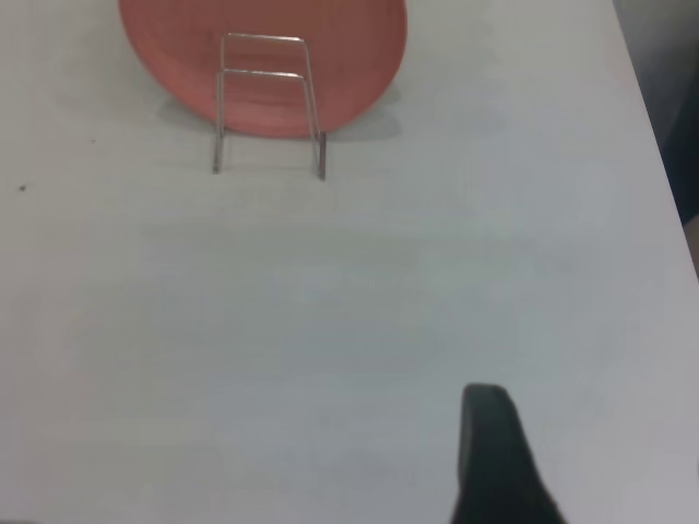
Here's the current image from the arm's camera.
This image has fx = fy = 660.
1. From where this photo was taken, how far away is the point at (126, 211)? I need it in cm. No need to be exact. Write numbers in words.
fifty-one centimetres
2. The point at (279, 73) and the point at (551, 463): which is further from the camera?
the point at (279, 73)
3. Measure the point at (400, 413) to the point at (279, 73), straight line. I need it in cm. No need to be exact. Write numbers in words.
thirty centimetres
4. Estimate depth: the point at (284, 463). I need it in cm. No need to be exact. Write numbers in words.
forty-two centimetres
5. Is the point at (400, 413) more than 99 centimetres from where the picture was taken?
nope
